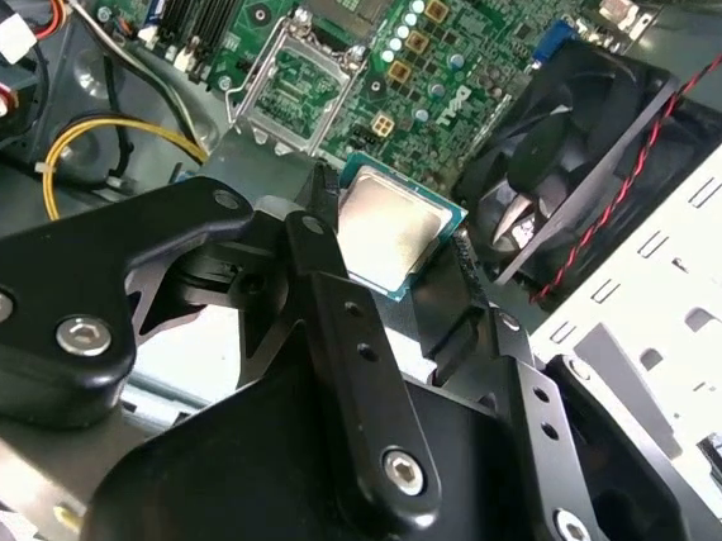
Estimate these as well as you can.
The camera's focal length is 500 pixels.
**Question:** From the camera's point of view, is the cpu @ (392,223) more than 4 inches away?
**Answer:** Yes.

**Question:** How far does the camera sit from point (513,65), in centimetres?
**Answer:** 28.8 centimetres.

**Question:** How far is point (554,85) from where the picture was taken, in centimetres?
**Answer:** 23.5 centimetres.

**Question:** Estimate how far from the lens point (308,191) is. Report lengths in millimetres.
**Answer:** 137 millimetres.

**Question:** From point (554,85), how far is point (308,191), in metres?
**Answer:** 0.158 metres.

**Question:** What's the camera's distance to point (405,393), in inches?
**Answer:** 3.0 inches.

